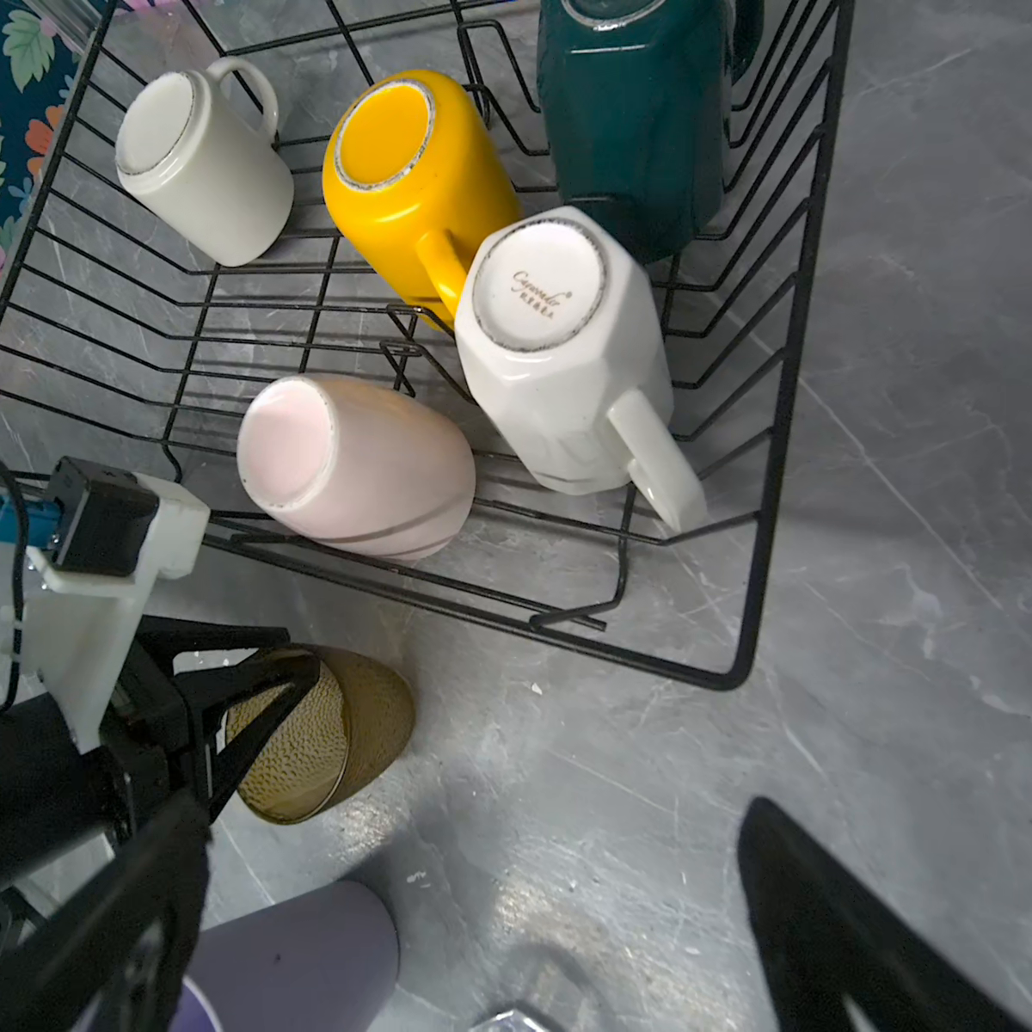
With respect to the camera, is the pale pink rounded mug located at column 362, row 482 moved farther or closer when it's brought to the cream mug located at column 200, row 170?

farther

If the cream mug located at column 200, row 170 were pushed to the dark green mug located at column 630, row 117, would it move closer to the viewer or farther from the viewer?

closer

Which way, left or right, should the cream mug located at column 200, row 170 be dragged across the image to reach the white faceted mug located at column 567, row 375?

right

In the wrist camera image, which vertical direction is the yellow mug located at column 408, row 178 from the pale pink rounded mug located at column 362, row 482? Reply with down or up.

up

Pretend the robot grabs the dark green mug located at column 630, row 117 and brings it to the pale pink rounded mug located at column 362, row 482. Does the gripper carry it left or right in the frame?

left

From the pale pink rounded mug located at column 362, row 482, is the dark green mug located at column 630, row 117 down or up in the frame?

up

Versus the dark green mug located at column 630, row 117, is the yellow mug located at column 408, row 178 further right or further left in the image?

left

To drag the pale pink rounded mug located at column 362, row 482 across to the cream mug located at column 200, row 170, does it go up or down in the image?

up

